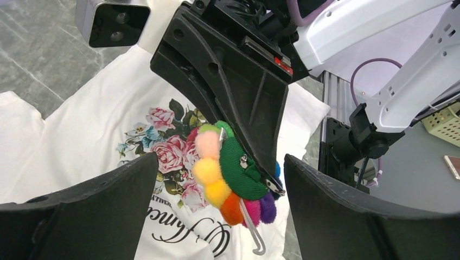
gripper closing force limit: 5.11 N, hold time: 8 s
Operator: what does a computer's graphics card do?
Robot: it handles the work of drawing images and video for the screen.
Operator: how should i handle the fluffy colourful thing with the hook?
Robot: grip it gently and keep the hook off the fabric
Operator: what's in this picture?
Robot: a black and white robot arm is holding a fluffy rainbow-coloured thing with a hook on it, above white fabric printed with flowers.
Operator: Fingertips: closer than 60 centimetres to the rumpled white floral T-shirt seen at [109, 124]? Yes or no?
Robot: Yes
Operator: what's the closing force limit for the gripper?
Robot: the gripper's closing force limit is 5.11 N.
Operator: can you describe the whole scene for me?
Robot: white fabric with a pink rose print and some cursive lettering is spread over a grey surface. a black and white robot arm reaches in from the top with a fluffy, multicoloured object that has a hook at the end. dark gripper fingers show at the bottom of the view, and there are cables off to the right.
